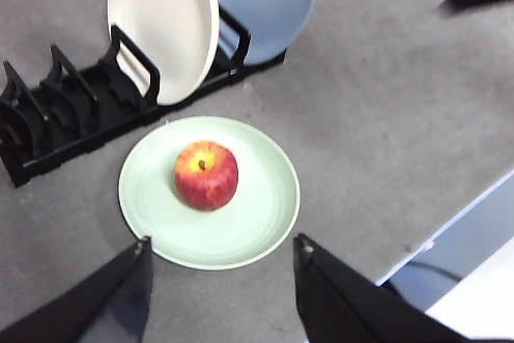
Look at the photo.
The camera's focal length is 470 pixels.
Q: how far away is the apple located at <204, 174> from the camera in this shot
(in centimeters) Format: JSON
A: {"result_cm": 48.1}
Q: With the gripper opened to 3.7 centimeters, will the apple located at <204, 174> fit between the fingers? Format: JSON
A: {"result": false}
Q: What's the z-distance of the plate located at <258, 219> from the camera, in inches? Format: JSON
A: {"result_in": 20.6}
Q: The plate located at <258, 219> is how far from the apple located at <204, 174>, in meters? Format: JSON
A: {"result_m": 0.088}
